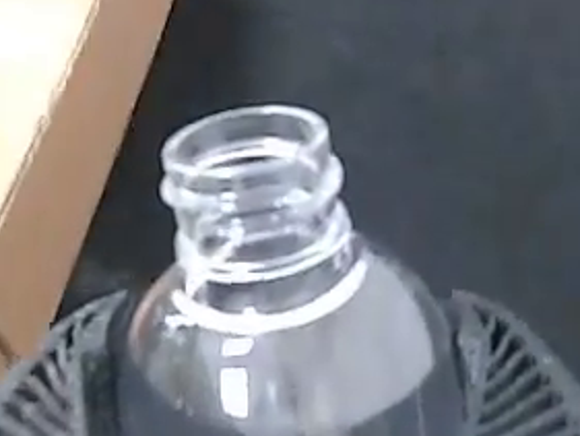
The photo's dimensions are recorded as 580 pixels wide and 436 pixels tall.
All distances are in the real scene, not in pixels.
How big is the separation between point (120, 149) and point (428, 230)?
3.40 inches

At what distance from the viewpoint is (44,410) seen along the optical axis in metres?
0.10

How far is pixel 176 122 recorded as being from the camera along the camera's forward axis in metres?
0.26

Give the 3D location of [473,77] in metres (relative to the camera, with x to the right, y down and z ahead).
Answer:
(0.052, -0.040, 0.262)

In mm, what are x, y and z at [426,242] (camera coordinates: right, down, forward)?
(35, 6, 236)

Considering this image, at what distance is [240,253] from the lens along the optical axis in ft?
0.31

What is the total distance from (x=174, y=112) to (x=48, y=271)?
0.201ft

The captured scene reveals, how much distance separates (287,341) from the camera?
3.74 inches

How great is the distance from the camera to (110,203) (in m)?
0.25

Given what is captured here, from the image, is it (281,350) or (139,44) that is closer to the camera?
(281,350)

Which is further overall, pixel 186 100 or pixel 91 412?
pixel 186 100

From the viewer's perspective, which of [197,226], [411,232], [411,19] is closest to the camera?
[197,226]

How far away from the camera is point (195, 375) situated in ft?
0.32

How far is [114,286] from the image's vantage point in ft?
0.77

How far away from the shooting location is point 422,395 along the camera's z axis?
0.10 metres

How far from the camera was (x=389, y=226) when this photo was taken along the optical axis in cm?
23.9

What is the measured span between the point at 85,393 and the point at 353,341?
1.25 inches

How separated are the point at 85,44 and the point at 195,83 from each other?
5.0cm

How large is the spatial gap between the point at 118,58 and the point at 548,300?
0.410 feet

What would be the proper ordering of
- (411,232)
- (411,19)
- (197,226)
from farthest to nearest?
(411,19) > (411,232) > (197,226)

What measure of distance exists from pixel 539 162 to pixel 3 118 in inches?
5.92

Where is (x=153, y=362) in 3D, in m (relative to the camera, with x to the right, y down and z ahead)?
(-0.015, 0.016, 0.103)

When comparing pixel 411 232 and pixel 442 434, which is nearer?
pixel 442 434
